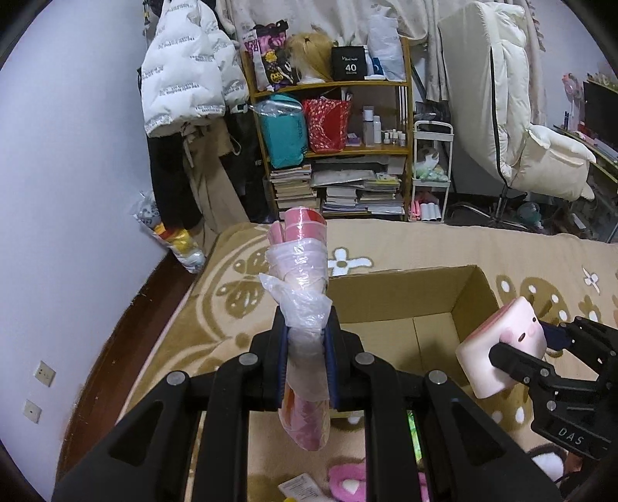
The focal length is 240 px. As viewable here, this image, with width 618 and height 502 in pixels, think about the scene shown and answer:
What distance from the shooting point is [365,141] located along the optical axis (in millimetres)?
1025

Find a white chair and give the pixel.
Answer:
(522, 128)

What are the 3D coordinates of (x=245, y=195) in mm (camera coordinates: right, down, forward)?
(-295, -278, 1126)

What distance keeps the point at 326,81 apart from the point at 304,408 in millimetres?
1092

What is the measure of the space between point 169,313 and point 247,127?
1.002 meters

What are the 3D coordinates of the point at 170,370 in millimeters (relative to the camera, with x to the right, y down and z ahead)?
(-225, 198, 314)

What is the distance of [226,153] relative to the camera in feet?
3.244

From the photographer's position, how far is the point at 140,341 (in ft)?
2.870

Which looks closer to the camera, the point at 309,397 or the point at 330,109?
the point at 309,397

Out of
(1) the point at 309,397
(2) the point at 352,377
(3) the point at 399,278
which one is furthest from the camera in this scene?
(3) the point at 399,278

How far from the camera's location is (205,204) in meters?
1.033

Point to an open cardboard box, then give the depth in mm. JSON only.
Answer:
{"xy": [406, 294], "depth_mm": 284}

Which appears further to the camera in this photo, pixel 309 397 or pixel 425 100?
pixel 425 100

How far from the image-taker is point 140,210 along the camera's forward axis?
88.0 cm

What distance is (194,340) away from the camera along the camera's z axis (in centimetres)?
36.0

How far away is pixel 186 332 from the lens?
0.379 meters

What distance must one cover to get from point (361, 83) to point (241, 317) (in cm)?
95.5

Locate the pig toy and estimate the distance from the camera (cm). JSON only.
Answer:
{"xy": [486, 363], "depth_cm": 11.5}

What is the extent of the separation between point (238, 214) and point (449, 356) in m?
1.052

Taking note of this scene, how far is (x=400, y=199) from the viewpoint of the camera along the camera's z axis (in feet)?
3.711
